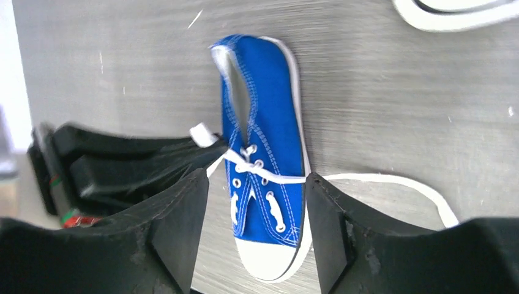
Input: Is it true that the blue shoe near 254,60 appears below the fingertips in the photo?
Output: no
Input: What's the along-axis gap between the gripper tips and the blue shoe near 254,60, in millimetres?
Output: ~118 millimetres
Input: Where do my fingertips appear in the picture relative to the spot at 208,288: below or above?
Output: above
